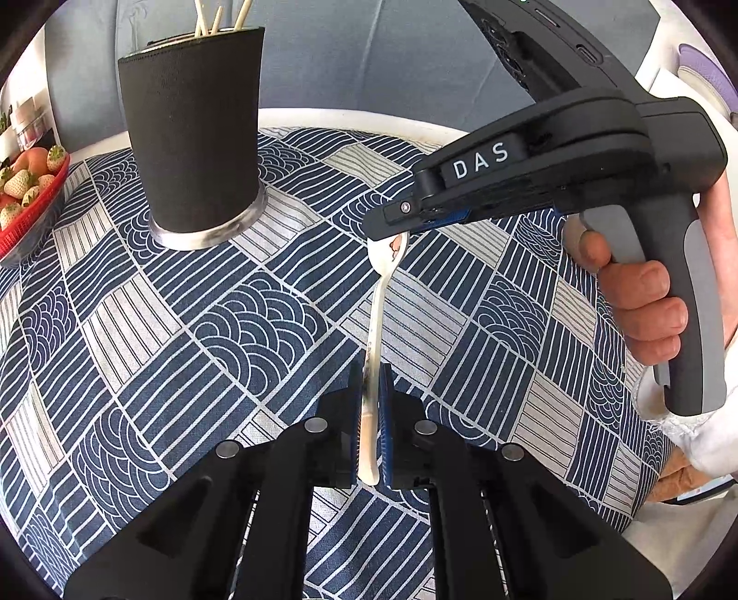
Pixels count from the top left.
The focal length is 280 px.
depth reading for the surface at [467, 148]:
7.5 centimetres.
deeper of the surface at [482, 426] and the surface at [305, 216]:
The surface at [305, 216].
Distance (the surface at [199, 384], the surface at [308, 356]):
7.2 centimetres.
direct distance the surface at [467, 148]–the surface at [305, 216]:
18.5 centimetres.
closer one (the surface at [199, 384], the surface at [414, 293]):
The surface at [199, 384].
